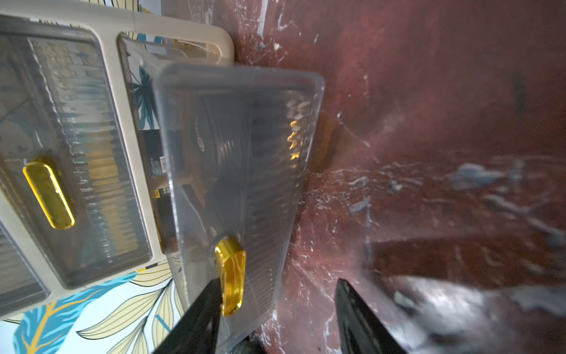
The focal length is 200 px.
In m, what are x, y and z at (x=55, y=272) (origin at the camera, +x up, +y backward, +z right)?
(-0.075, -0.165, -0.192)

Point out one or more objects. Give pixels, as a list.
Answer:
- clear bottom drawer (236, 171)

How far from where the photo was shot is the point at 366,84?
0.082m

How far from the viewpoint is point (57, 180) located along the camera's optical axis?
13.2cm

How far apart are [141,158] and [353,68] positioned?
0.163 m

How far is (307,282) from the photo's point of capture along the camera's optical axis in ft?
0.469

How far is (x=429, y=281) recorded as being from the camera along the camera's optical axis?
0.077m

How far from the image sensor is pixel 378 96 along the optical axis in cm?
7.9

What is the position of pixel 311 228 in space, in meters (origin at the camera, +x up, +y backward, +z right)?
(-0.030, -0.129, 0.017)

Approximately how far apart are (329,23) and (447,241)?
93mm

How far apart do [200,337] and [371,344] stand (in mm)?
56

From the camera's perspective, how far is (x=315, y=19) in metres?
0.097

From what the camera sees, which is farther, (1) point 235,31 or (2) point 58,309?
(2) point 58,309

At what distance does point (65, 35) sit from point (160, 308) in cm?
81.3

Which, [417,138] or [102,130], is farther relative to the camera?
[102,130]

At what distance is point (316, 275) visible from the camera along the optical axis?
133mm

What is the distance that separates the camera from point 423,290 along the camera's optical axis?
0.079 m
